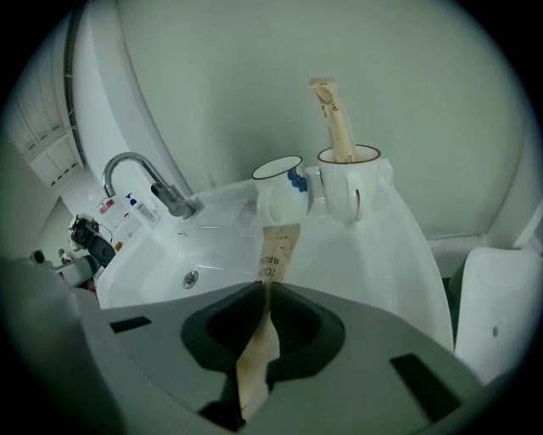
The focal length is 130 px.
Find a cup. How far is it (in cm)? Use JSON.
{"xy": [282, 178], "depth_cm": 15.4}
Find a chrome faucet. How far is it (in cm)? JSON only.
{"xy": [180, 207], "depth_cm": 29.4}
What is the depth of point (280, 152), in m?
0.352
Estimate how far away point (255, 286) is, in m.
0.100
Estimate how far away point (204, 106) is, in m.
0.307
